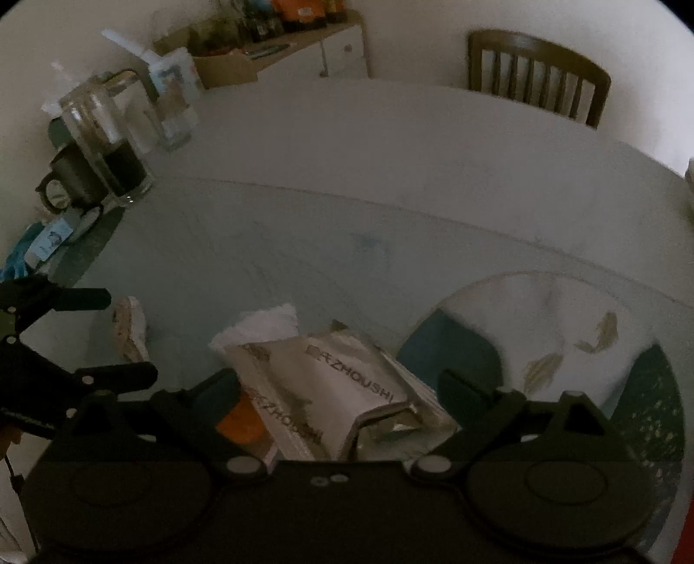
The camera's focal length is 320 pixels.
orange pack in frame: Yes
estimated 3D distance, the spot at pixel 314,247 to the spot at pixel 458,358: 0.137 m
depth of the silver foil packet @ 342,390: 0.134 m
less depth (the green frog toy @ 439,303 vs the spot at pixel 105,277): No green frog toy in view
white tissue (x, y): 260,326
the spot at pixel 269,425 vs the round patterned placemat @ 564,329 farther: The round patterned placemat @ 564,329
